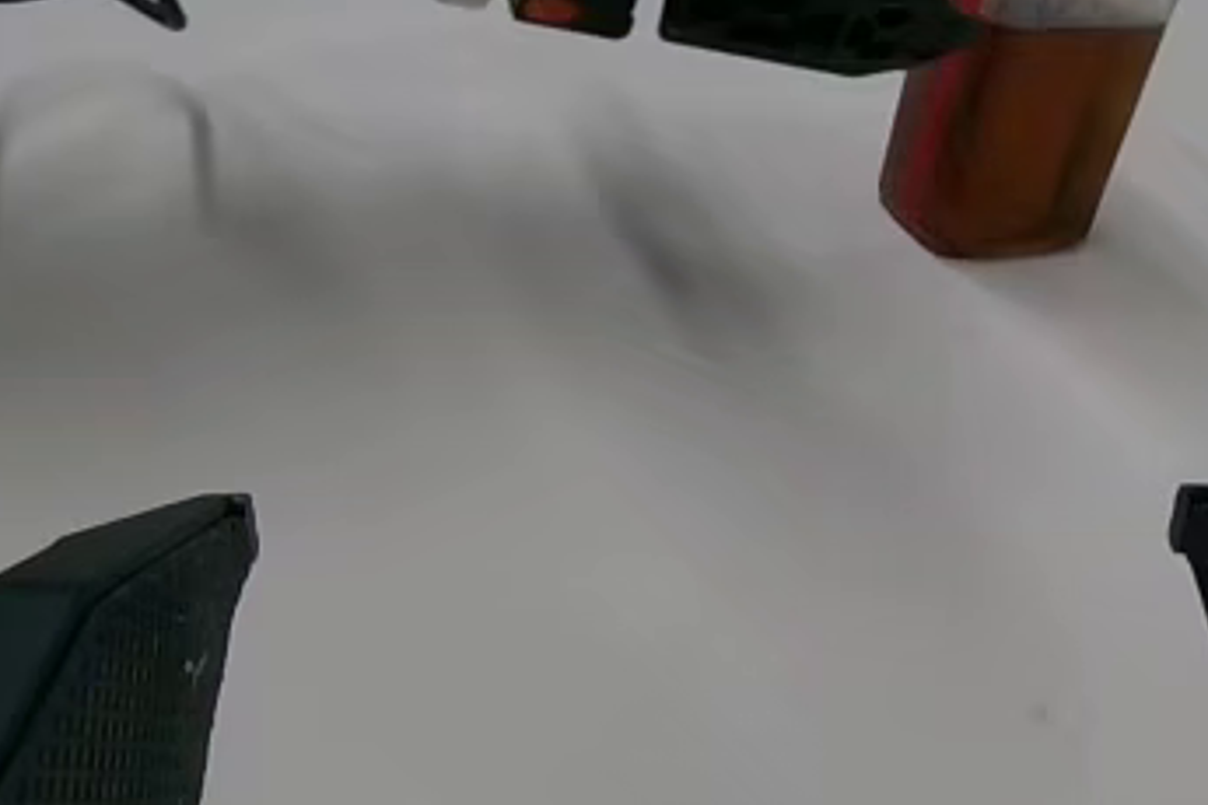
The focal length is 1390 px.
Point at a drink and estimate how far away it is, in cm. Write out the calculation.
Pixel: (1006, 127)
Opposite edges: (960, 257), (1046, 28)
Span in pixels = sqrt((1046 - 960)**2 + (257 - 28)**2) = 245 px
Real span ~ 6.5 cm
Distance = focal length * real span / span in pixels = 1390 * 6.5 / 245 = 36.9 cm
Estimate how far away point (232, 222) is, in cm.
35.6
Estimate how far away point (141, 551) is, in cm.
8.3
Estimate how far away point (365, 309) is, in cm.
33.1
